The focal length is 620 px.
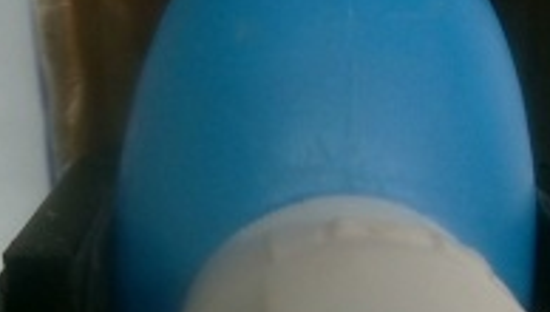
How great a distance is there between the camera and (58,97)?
10.2cm

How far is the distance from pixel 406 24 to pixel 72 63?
0.057 metres

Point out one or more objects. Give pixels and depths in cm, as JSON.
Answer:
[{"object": "blue bottle", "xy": [324, 72], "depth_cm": 7.5}]

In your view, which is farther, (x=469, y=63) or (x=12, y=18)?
(x=12, y=18)

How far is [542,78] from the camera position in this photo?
12.5cm

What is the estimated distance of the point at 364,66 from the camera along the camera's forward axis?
2.99 inches

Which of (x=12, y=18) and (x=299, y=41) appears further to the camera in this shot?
(x=12, y=18)

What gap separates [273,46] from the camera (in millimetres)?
77

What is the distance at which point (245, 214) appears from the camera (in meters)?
0.071

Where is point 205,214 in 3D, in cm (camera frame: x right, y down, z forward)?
(-0.8, 0.7, 7.3)

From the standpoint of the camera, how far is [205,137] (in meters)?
0.075

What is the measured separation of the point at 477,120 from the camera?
0.258ft

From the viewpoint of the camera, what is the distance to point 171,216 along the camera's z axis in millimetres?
75

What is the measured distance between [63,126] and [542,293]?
70 millimetres

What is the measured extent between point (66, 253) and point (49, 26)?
1.89 inches

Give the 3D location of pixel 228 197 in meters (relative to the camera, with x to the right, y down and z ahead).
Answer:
(-0.006, 0.005, 0.072)

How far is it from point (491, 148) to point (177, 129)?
4.0 centimetres
